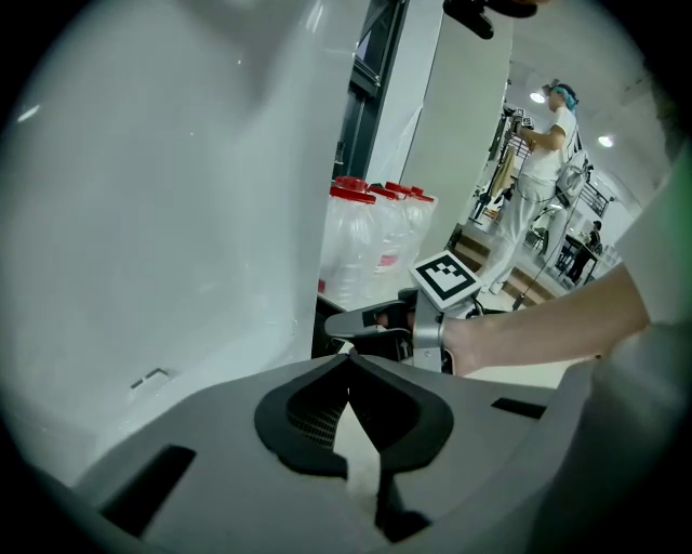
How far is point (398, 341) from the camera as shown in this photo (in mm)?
191

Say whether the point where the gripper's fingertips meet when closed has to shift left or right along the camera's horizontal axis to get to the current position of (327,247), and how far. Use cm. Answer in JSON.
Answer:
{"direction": "left", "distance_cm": 6.0}

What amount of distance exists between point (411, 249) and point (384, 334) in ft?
2.624

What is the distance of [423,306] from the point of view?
153 mm

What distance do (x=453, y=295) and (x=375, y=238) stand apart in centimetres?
33.7

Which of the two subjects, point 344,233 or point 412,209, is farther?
point 412,209

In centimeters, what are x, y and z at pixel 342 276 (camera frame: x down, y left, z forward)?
(0.8, 1.3, 46.2)

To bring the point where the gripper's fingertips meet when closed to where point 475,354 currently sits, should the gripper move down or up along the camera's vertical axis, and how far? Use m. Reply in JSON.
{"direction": "down", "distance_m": 0.031}

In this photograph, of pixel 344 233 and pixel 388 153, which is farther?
pixel 388 153

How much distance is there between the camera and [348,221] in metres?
0.394

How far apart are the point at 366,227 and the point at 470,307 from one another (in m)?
0.317

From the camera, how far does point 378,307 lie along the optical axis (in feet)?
0.585

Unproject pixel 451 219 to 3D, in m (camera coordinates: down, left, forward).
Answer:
(-0.316, -0.605, 0.827)

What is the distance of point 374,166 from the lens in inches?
38.77

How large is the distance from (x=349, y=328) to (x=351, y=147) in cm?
124.6

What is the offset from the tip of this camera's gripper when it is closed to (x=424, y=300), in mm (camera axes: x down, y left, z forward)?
(-26, -71, 47)

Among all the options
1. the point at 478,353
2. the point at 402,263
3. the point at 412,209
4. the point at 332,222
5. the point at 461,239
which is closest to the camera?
the point at 478,353

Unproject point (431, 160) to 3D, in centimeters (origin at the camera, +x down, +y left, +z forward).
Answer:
(-64.2, -48.2, 75.7)

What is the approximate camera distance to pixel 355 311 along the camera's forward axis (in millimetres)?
189

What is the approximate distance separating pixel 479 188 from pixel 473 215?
84.83 inches

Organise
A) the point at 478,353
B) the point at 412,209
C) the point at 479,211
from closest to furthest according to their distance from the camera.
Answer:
1. the point at 478,353
2. the point at 412,209
3. the point at 479,211

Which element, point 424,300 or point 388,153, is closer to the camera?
point 424,300

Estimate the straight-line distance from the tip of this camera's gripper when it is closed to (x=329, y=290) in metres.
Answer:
0.381

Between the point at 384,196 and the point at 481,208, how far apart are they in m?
2.923

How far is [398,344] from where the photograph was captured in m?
0.191

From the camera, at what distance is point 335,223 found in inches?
15.49

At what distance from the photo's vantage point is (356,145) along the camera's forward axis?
96.4 centimetres
